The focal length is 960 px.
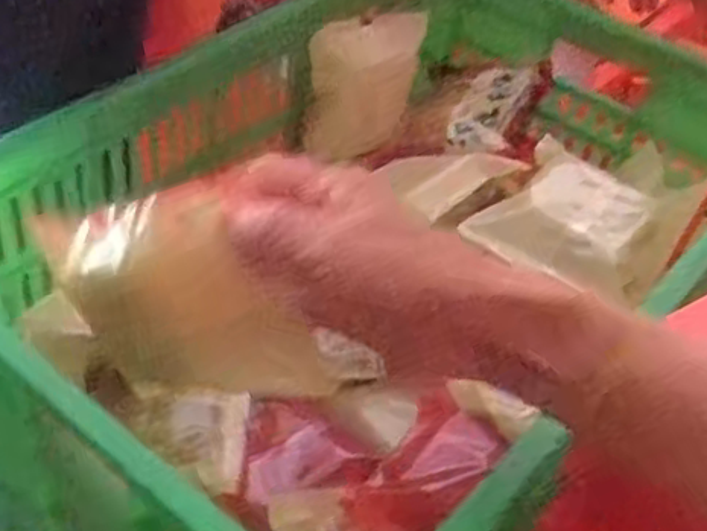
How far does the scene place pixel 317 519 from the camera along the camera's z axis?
531 millimetres

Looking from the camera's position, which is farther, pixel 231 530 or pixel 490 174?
pixel 490 174

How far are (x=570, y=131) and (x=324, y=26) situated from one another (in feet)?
0.653

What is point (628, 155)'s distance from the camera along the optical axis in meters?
0.700

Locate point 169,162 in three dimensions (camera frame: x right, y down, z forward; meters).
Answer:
(-0.118, -0.066, 0.612)

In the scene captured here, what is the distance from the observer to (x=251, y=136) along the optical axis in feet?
2.189

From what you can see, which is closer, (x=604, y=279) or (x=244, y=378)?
(x=244, y=378)

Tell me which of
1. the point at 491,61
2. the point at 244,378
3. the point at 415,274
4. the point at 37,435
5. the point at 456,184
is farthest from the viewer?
the point at 491,61

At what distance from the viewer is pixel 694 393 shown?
12.72 inches

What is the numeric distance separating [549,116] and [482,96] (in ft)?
0.190

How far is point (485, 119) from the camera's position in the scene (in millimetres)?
702

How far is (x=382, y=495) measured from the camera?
54.5 cm

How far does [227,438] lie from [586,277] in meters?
0.232

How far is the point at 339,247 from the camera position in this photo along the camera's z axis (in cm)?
35.2

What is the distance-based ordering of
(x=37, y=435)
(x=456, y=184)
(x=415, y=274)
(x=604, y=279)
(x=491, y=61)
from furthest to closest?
1. (x=491, y=61)
2. (x=456, y=184)
3. (x=604, y=279)
4. (x=37, y=435)
5. (x=415, y=274)

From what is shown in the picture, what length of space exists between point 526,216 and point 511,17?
0.642 ft

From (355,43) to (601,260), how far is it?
23.4 centimetres

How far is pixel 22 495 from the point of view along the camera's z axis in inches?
19.48

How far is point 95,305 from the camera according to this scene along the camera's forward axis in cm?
40.7

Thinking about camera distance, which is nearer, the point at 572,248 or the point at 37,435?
the point at 37,435

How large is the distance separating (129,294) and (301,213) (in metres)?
0.087

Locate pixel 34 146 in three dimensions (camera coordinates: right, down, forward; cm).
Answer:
(-17.4, -6.5, 51.7)

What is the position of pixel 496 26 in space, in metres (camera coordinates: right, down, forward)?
(0.107, -0.179, 0.745)
